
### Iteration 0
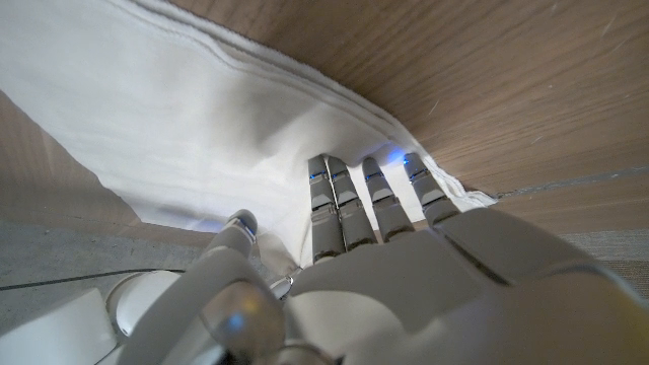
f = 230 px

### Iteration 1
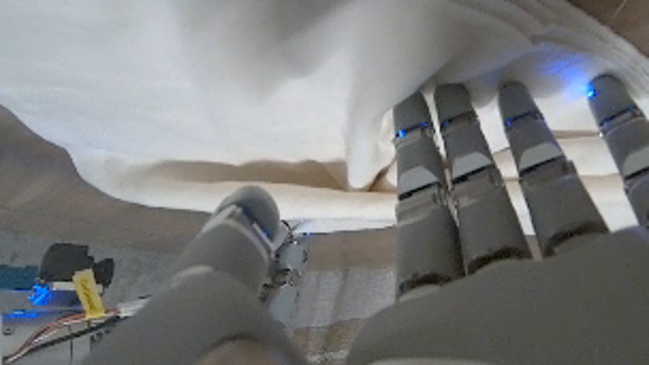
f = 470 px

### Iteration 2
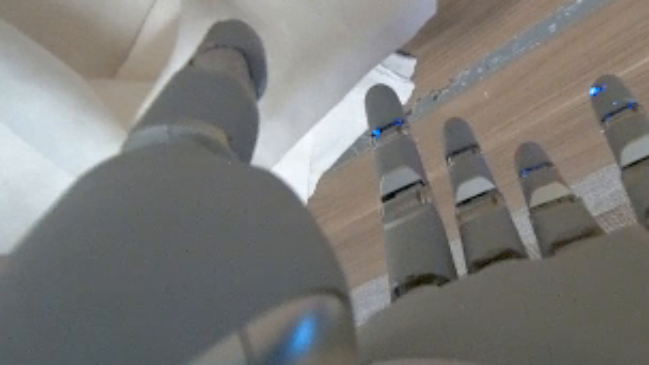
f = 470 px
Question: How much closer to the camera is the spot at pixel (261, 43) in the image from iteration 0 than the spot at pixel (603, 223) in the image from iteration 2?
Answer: 34.4 centimetres

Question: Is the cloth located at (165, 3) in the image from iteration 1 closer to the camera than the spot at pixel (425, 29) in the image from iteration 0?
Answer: no

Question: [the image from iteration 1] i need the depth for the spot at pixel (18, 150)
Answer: 37.5 centimetres

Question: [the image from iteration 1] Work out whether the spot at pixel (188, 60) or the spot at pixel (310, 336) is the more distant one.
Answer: the spot at pixel (310, 336)

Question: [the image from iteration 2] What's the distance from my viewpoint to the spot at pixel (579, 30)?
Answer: 26.9 centimetres

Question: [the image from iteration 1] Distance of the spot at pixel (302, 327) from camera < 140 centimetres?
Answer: yes

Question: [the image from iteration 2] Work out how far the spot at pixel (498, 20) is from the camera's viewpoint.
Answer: 25.1 centimetres

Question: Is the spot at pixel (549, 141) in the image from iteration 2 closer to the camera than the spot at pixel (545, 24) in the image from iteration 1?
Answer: no

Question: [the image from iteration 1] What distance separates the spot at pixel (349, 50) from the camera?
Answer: 14.7 centimetres

